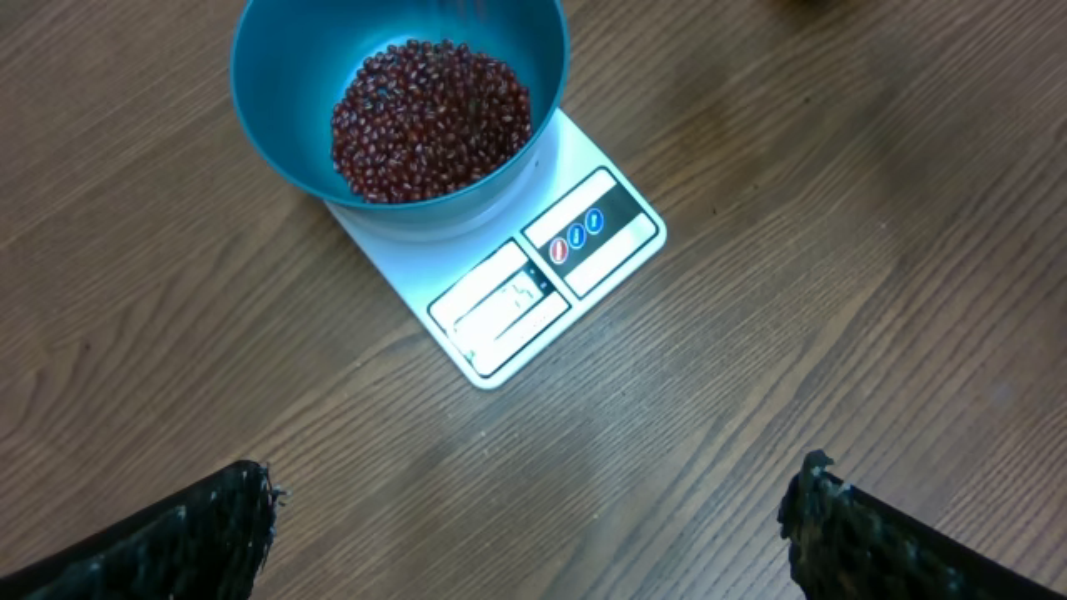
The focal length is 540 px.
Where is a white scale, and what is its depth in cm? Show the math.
Position in the image: (497, 284)
Endpoints: (405, 302), (596, 146)
Span in the image = sqrt((596 - 405)^2 + (302 - 146)^2) = 247 px
Real span: about 15.3 cm
Distance from the camera = focal length * real span / span in the image = 540 * 15.3 / 247 = 33.4 cm
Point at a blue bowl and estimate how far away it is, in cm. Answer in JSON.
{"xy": [305, 40], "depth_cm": 30.6}
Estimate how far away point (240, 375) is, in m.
0.336
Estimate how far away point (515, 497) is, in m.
0.316
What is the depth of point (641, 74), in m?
0.378
